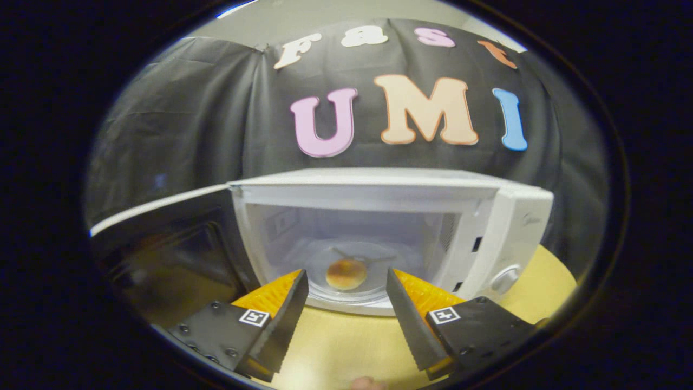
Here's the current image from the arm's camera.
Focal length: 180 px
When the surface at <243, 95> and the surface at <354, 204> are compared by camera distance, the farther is the surface at <243, 95>.
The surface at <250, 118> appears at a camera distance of 61.0 centimetres.
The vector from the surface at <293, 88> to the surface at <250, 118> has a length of 24.2 centimetres.
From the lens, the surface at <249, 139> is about 63.8 centimetres away.
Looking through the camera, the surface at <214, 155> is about 65.2 centimetres away.
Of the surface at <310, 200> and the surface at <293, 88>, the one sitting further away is the surface at <293, 88>.
